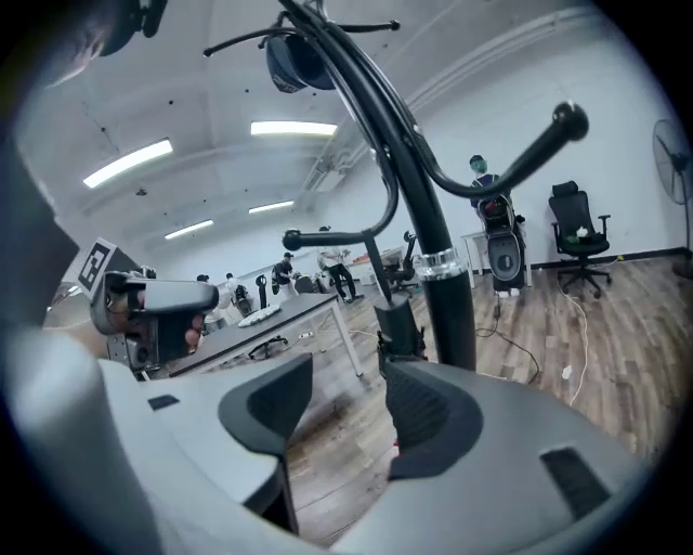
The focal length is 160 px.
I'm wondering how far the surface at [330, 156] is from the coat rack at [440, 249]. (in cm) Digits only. 405
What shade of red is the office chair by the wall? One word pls Black
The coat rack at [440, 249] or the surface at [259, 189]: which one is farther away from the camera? surface at [259, 189]
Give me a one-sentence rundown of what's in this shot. A fisheye view from a gripper shows its two jaws in front of a black coat rack, in a white-walled room with a wood-look floor, a table, an office chair and several people in the background.
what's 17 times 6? It's 102
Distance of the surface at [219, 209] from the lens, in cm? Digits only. 360
